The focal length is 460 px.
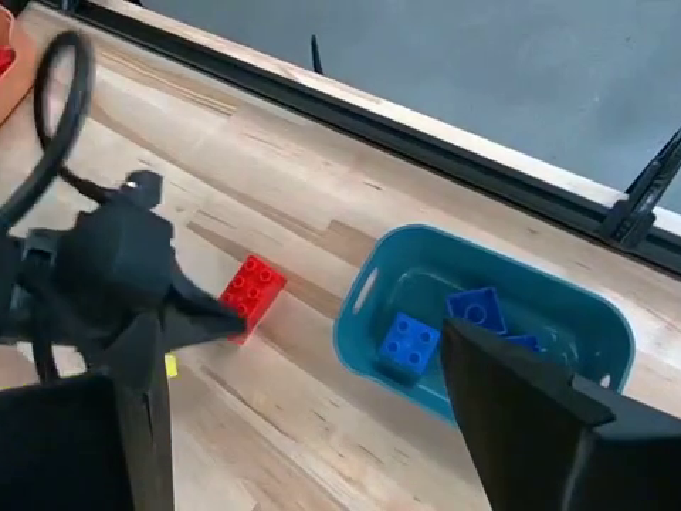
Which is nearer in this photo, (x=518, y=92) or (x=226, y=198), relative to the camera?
(x=226, y=198)

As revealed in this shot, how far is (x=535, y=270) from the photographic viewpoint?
27.9cm

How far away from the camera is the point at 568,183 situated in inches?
13.27

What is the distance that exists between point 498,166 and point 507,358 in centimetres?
29.2

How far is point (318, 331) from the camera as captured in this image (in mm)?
353

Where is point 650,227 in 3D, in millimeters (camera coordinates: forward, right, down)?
(303, 197, -18)

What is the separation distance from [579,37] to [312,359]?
1.375 m

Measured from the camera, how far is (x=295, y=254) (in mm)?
377

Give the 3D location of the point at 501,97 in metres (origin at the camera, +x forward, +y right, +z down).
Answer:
(1.315, 0.448, -0.442)

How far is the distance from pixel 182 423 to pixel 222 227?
16.4cm

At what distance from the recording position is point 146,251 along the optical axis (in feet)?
0.792

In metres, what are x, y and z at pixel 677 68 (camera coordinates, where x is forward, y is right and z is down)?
(1.233, 0.867, -0.481)

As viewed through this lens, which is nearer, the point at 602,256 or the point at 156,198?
the point at 156,198

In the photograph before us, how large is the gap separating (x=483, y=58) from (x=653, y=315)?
48.92 inches

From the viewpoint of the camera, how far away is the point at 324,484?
1.046ft

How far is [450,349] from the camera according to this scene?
0.339ft

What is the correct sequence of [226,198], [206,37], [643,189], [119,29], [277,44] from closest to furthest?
1. [643,189]
2. [226,198]
3. [206,37]
4. [119,29]
5. [277,44]

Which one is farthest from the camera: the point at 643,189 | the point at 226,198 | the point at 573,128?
the point at 573,128

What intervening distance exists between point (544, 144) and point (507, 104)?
0.517 feet

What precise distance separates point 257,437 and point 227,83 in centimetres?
32.8

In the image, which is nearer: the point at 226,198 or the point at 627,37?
the point at 226,198

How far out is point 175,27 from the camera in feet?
1.571

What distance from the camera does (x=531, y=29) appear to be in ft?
4.474
